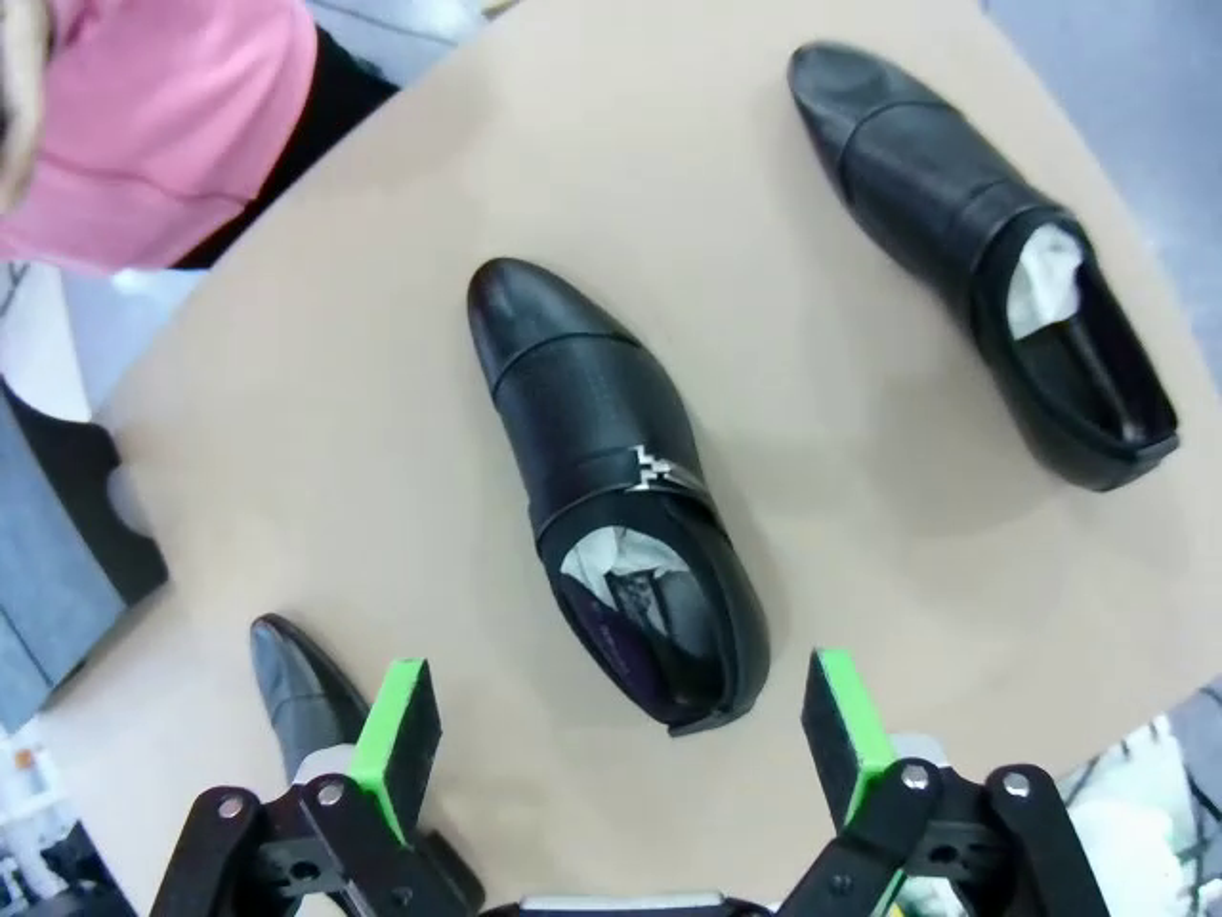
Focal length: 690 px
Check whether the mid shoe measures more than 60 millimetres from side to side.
yes
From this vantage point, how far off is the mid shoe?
The camera is 302 millimetres from the mid shoe.
